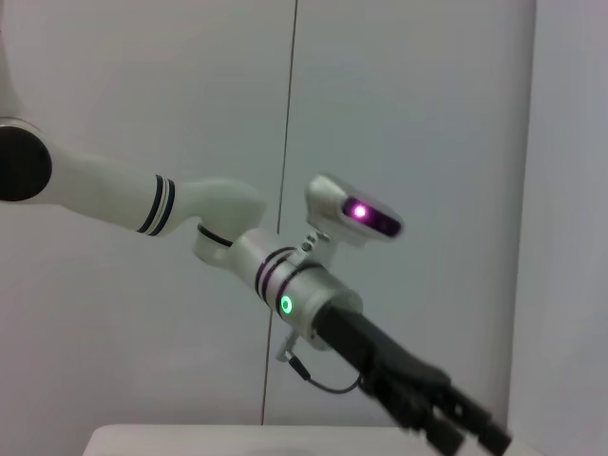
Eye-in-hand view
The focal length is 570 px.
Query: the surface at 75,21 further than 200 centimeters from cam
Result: No.
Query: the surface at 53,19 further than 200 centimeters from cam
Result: No.
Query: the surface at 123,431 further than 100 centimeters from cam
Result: No.
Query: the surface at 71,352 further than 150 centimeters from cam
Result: No.
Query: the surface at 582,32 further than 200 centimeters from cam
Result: No.
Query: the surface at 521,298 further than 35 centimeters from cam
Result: Yes.
